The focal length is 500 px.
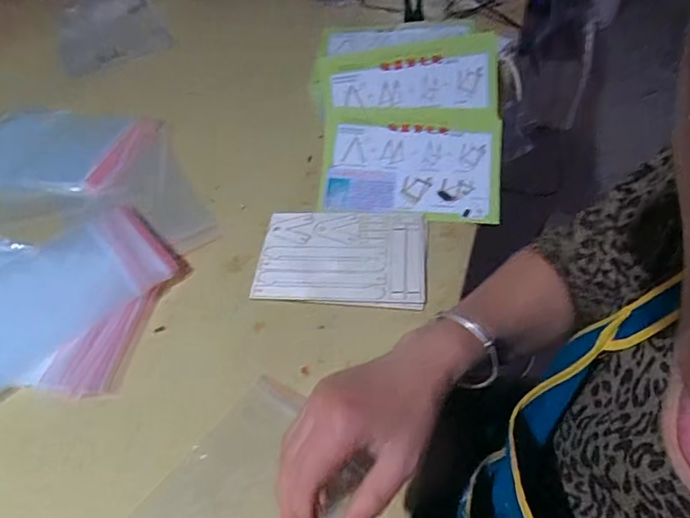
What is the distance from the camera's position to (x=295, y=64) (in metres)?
1.198

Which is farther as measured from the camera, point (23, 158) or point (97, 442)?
point (23, 158)

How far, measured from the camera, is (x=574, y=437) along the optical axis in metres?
0.323

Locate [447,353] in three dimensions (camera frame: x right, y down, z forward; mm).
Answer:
(76, 70, 367)

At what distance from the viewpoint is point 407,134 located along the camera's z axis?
2.021 feet

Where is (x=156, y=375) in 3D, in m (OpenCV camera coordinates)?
(-0.180, 0.111, 0.473)

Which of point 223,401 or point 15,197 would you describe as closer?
point 223,401

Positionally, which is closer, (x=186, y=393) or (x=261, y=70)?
(x=186, y=393)

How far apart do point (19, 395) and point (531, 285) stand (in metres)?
0.481

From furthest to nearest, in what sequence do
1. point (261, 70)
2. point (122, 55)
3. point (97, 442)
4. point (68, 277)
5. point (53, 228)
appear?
point (261, 70) > point (122, 55) > point (53, 228) > point (68, 277) > point (97, 442)

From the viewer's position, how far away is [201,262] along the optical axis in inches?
22.08

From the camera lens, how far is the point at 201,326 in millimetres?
506

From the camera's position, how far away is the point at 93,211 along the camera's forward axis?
25.01 inches

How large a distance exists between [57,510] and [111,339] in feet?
0.513

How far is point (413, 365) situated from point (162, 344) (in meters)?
0.265

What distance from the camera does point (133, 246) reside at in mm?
557

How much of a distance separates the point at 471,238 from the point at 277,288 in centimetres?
22.1

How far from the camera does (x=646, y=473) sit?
244 mm

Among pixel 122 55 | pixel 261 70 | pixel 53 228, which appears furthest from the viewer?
pixel 261 70

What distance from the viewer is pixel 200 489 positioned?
0.402 metres

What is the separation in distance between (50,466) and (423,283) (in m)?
0.377

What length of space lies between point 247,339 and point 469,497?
251mm

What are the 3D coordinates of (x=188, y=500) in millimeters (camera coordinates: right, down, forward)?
(-126, 194, 398)
